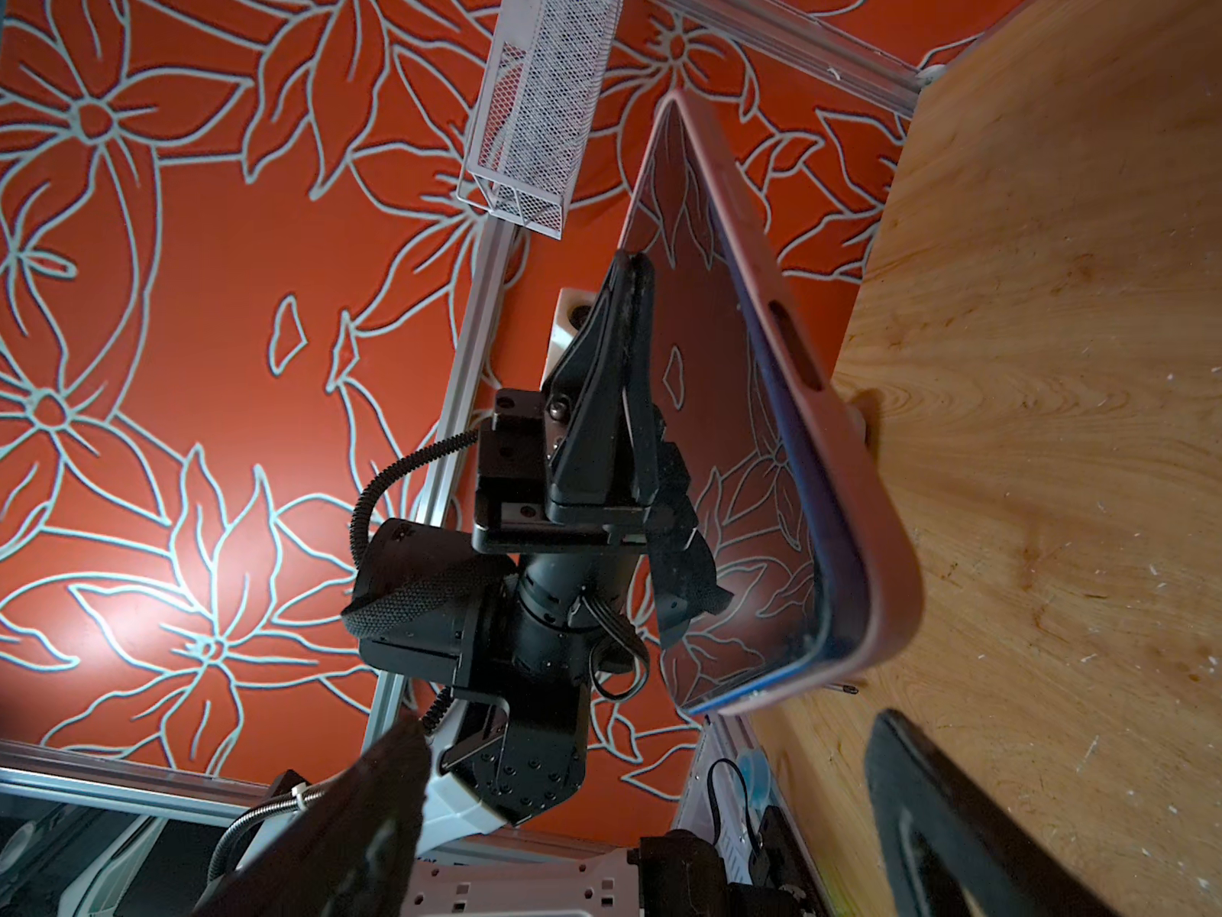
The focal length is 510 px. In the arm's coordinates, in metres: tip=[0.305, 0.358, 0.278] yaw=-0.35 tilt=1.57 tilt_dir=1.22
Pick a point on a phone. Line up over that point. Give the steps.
Phone: at (745, 477)
Spot straight below the gripper: right of the image
Gap right in the image ≈ 0.039 m (measured in the arm's xy plane; from this camera angle, the point appears left of the landing spot)
Gap up in the image ≈ 0.030 m
Image right, in the arm's axes = (cos(yaw), sin(yaw)) = (cos(-0.35), sin(-0.35)) = (0.939, -0.343)
Image up, in the arm's axes = (-sin(yaw), cos(yaw)) = (0.343, 0.939)
Move = gap right × image right + gap up × image up = 0.039 × (0.939, -0.343) + 0.030 × (0.343, 0.939) = (0.047, 0.015) m
New position = tip + move = (0.305, 0.358) + (0.047, 0.015) = (0.352, 0.373) m
Length of the move = √(0.047² + 0.015²) = 0.049 m
Already lined up (within 0.02 m)? 0.049 ≥ 0.02, so no
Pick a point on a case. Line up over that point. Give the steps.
Case: at (877, 555)
Spot straight below the gripper: right of the image
Gap right in the image ≈ 0.047 m (measured in the arm's xy plane; from this camera angle, the point appears left of the landing spot)
Gap up in the image ≈ 0.001 m
Image right, in the arm's axes = (cos(yaw), sin(yaw)) = (cos(-0.35), sin(-0.35)) = (0.939, -0.343)
Image up, in the arm's axes = (-sin(yaw), cos(yaw)) = (0.343, 0.939)
Move = gap right × image right + gap up × image up = 0.047 × (0.939, -0.343) + 0.001 × (0.343, 0.939) = (0.044, -0.015) m
New position = tip + move = (0.305, 0.358) + (0.044, -0.015) = (0.349, 0.343) m
Length of the move = √(0.044² + (-0.015)²) = 0.046 m
Already lined up (within 0.02 m)? 0.046 ≥ 0.02, so no
